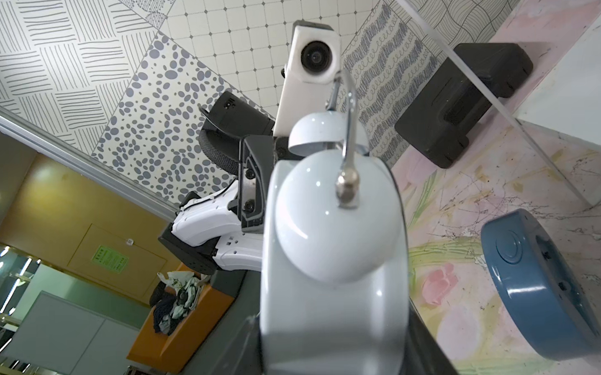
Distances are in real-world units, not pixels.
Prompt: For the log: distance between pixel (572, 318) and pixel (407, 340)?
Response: Approximately 22.2 cm

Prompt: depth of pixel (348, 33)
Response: Approximately 61.7 cm

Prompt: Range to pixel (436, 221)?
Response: Approximately 48.4 cm

